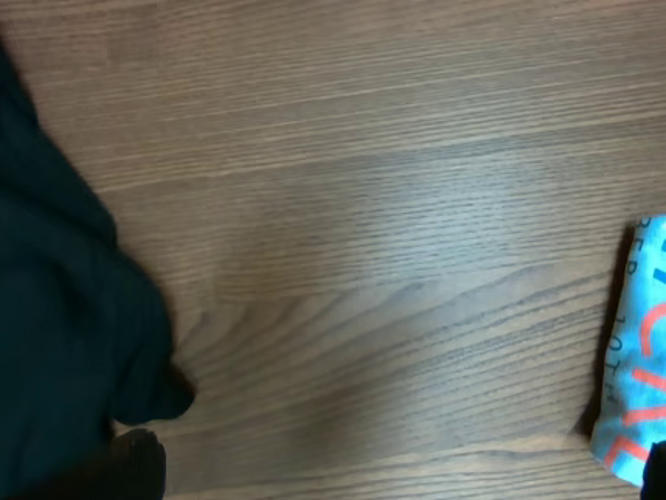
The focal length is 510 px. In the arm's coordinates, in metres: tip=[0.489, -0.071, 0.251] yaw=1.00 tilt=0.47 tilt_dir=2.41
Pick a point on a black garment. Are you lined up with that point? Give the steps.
Black garment: at (41, 328)
Spot straight below the gripper: (376, 331)
Error right in the image ≈ -0.205 m
Error up in the image ≈ 0.005 m
Image right, in the arm's axes = (cos(yaw), sin(yaw)) = (cos(1.00), sin(1.00)) = (0.540, 0.841)
Image up, in the arm's axes = (-sin(yaw), cos(yaw)) = (-0.841, 0.540)
Move = error right × image right + error up × image up = -0.205 × (0.540, 0.841) + 0.005 × (-0.841, 0.540) = (-0.115, -0.170) m
Target = tip + move = (0.489, -0.071) + (-0.115, -0.170) = (0.374, -0.241) m
Length of the move = √((-0.115)² + (-0.170)²) = 0.205 m
Lined up (within 0.02 m)? 0.205 ≥ 0.02, so no
